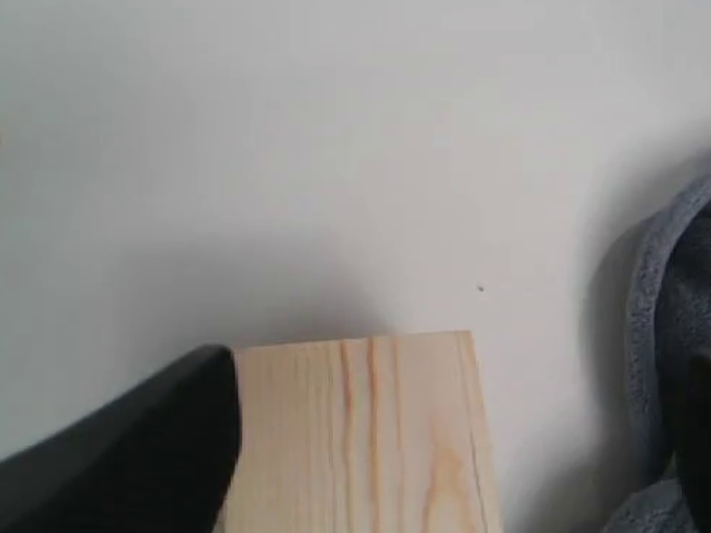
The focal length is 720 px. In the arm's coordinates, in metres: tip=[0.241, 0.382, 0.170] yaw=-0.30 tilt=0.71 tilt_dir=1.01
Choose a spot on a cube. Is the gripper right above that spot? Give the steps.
Cube: at (362, 469)
Spot straight below the gripper: (374, 452)
Error right in the image ≈ -0.004 m
Error up in the image ≈ -0.005 m
Image right, in the arm's axes = (cos(yaw), sin(yaw)) = (cos(-0.30), sin(-0.30)) = (0.955, -0.296)
Image up, in the arm's axes = (-sin(yaw), cos(yaw)) = (0.296, 0.955)
Move = error right × image right + error up × image up = -0.004 × (0.955, -0.296) + (-0.005) × (0.296, 0.955) = (-0.005, -0.004) m
New position = tip + move = (0.241, 0.382) + (-0.005, -0.004) = (0.236, 0.378) m
Length of the move = √((-0.005)² + (-0.004)²) = 0.006 m
Lined up (within 0.02 m)? 0.006 < 0.02, so yes
